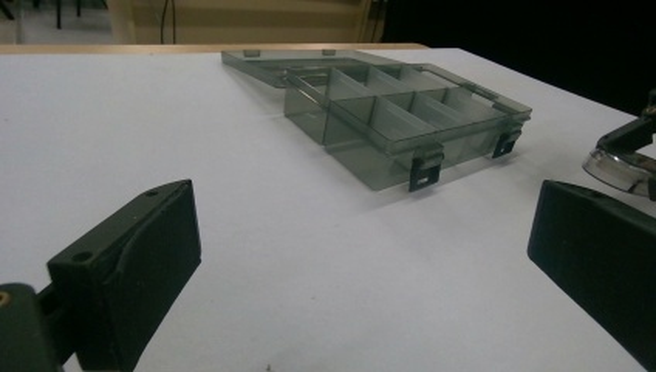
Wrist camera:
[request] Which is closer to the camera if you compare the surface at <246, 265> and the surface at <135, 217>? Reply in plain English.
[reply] Between the surface at <246, 265> and the surface at <135, 217>, the one more in the foreground is the surface at <135, 217>.
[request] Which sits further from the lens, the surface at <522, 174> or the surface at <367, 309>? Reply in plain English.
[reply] Between the surface at <522, 174> and the surface at <367, 309>, the one that lies farther from the camera is the surface at <522, 174>.
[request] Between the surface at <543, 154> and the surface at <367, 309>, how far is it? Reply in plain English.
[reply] Straight-line distance, the surface at <367, 309> to the surface at <543, 154>: 0.283 metres.
